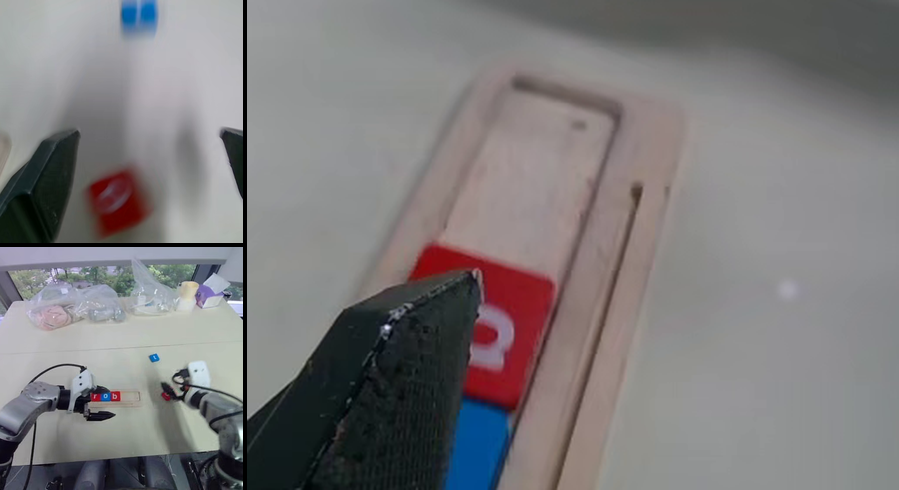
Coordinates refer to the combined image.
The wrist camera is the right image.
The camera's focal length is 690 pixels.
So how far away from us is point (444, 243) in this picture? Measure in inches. 6.6
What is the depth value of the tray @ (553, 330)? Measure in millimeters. 157
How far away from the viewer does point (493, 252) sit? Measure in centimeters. 16.7
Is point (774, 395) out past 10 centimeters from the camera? yes
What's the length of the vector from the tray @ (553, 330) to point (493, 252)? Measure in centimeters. 2.5
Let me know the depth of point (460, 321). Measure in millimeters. 100
